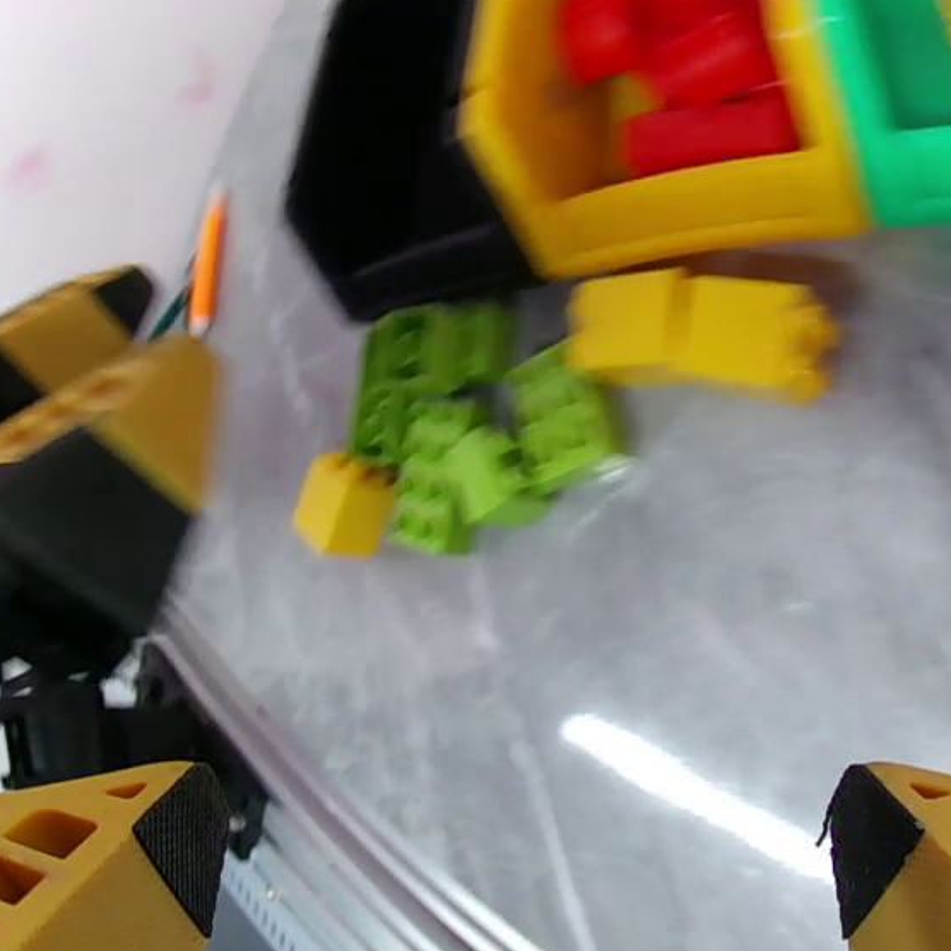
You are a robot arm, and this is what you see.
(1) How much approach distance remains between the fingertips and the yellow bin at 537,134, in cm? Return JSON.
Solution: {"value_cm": 21.2}
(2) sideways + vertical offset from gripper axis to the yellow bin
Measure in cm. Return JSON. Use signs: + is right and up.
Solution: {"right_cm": 0.4, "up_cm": 7.7}
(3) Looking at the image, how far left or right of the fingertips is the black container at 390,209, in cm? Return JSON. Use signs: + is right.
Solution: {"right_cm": -6.7}
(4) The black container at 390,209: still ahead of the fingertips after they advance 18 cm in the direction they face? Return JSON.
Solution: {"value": true}
